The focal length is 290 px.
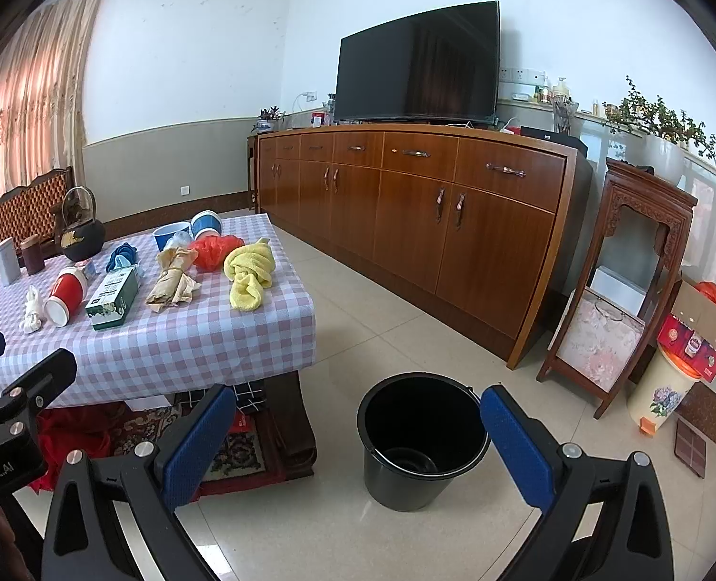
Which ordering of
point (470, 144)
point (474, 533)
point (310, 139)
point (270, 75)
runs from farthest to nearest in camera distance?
point (270, 75) > point (310, 139) > point (470, 144) > point (474, 533)

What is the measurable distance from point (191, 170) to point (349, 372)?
8.361 feet

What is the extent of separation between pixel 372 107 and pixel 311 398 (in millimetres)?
1561

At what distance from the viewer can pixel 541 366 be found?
2.780 ft

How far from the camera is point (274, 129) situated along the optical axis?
2.414 metres

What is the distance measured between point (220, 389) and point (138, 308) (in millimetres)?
350

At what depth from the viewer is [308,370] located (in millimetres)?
884

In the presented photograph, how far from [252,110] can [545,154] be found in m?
2.757

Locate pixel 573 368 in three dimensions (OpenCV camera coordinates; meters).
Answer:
(0.730, 0.256, 0.766)

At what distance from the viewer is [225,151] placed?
242.5 centimetres

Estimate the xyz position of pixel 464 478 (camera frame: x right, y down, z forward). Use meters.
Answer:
(0.256, 0.447, 0.560)

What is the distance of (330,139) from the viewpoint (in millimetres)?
1415

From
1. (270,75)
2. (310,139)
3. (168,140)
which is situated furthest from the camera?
(270,75)

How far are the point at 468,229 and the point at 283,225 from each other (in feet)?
5.046

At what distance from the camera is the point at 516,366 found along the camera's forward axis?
92.9cm

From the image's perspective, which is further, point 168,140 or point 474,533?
point 168,140

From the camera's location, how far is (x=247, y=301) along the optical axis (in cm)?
34.0

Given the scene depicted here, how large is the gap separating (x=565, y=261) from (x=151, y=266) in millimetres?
1214

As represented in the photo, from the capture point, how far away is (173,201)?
91.61 inches

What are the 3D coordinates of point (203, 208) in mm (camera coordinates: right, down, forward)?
(-1541, -836, 2543)

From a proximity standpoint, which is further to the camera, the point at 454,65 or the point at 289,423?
the point at 454,65

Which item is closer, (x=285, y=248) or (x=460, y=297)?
(x=460, y=297)

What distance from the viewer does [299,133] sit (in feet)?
5.369
